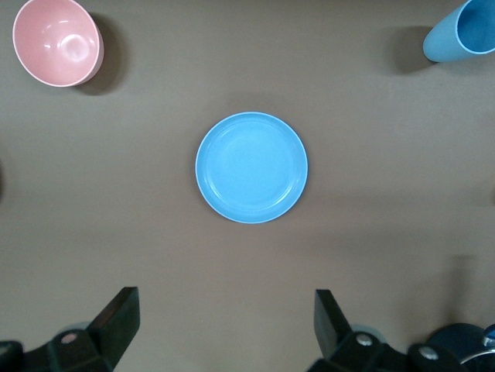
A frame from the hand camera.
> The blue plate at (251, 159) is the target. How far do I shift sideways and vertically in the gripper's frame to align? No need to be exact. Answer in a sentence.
Move the gripper 19 mm right and 66 mm up.
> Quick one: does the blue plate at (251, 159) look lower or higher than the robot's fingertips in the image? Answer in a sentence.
The blue plate at (251, 159) is higher in the image.
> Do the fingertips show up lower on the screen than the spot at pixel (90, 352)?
No.
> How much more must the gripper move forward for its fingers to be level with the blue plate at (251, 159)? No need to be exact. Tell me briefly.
Approx. 391 mm.
